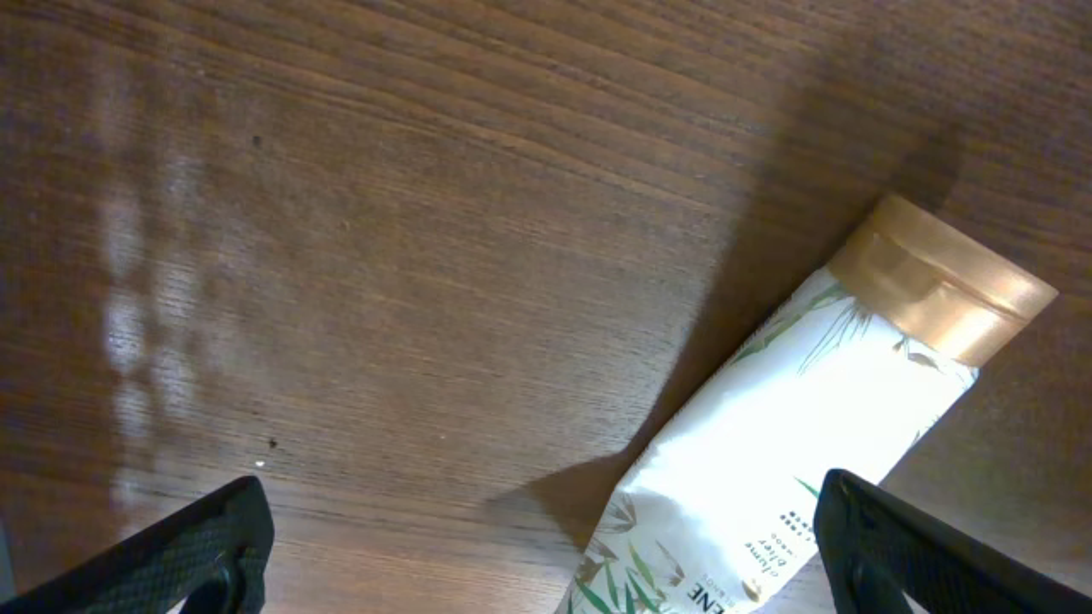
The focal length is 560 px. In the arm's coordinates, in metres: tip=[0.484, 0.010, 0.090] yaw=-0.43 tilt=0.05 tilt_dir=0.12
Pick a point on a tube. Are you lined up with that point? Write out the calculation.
Tube: at (855, 367)
Where the gripper would land: (533, 290)
Offset right in the image ≈ 0.087 m
Offset up in the image ≈ -0.005 m
Image right, in the arm's axes = (cos(yaw), sin(yaw)) = (cos(-0.43), sin(-0.43)) = (0.909, -0.417)
Image up, in the arm's axes = (-sin(yaw), cos(yaw)) = (0.417, 0.909)
Move = offset right × image right + offset up × image up = 0.087 × (0.909, -0.417) + (-0.005) × (0.417, 0.909) = (0.077, -0.041) m
Goal = tip + move = (0.484, 0.010) + (0.077, -0.041) = (0.561, -0.031) m
Distance to move = √(0.077² + (-0.041)²) = 0.087 m
Lined up (within 0.02 m)? 0.087 ≥ 0.02, so no
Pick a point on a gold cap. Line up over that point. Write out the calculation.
Gold cap: at (958, 297)
Where the gripper would land: (533, 290)
Offset right in the image ≈ 0.103 m
Offset up in the image ≈ 0.018 m
Image right, in the arm's axes = (cos(yaw), sin(yaw)) = (cos(-0.43), sin(-0.43)) = (0.909, -0.417)
Image up, in the arm's axes = (-sin(yaw), cos(yaw)) = (0.417, 0.909)
Move = offset right × image right + offset up × image up = 0.103 × (0.909, -0.417) + 0.018 × (0.417, 0.909) = (0.101, -0.027) m
Goal = tip + move = (0.484, 0.010) + (0.101, -0.027) = (0.585, -0.017) m
Distance to move = √(0.101² + (-0.027)²) = 0.105 m
Lined up to begin with (within 0.02 m)? 0.105 ≥ 0.02, so no
